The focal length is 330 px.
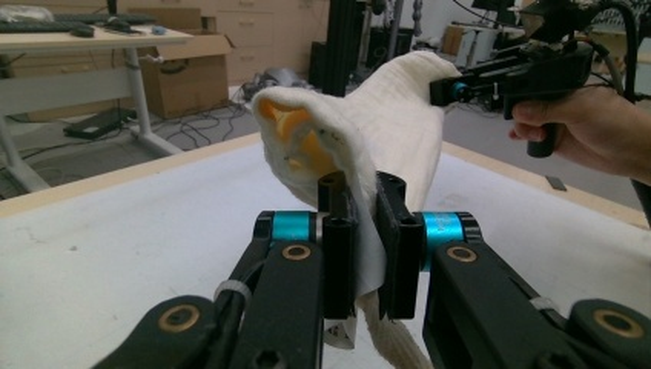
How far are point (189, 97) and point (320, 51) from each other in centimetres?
128.3

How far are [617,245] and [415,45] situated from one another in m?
3.783

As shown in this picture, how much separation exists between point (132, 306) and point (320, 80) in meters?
3.033

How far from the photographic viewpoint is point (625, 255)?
1.227ft

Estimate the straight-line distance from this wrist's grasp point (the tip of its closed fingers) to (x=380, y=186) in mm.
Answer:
13

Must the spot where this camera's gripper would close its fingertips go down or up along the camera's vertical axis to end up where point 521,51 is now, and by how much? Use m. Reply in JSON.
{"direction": "up", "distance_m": 0.130}

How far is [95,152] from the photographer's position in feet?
5.805

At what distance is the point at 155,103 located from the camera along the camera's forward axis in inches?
87.72

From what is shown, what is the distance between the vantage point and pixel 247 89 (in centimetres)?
262.1

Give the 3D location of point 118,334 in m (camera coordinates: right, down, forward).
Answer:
(-0.149, 0.109, 0.239)

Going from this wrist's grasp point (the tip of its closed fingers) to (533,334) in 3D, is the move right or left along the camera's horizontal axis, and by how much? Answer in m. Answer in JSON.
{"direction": "right", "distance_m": 0.023}

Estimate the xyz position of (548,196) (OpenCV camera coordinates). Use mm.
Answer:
(326, 19, 479)

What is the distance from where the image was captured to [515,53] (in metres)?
0.317

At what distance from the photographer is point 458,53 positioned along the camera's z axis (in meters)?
3.752

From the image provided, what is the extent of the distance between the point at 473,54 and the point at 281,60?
83.02 inches

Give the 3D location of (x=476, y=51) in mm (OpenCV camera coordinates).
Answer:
(1667, -1439, 3613)

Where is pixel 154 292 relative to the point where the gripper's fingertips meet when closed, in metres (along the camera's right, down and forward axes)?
(-0.150, 0.083, 0.159)

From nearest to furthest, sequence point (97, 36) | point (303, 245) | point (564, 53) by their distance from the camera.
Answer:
point (303, 245), point (564, 53), point (97, 36)

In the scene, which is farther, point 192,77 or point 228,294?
point 192,77

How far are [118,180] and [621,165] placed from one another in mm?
566

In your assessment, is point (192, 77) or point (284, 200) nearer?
point (284, 200)

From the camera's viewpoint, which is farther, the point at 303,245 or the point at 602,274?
the point at 602,274

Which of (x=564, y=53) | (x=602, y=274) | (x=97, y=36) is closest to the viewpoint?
(x=564, y=53)

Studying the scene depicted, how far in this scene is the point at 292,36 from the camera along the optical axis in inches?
122.53

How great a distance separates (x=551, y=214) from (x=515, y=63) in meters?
0.237

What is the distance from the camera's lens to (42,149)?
1.755 meters

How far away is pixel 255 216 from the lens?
1.231 feet
